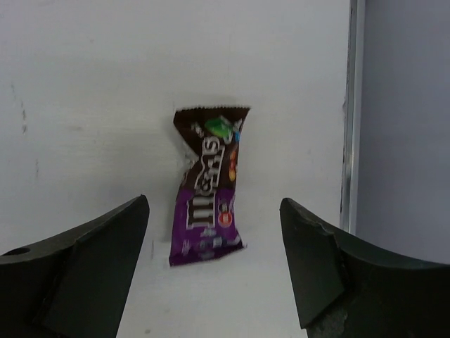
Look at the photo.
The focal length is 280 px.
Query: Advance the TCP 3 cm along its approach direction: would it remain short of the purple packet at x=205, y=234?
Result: no
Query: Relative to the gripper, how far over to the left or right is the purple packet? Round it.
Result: left 1 cm
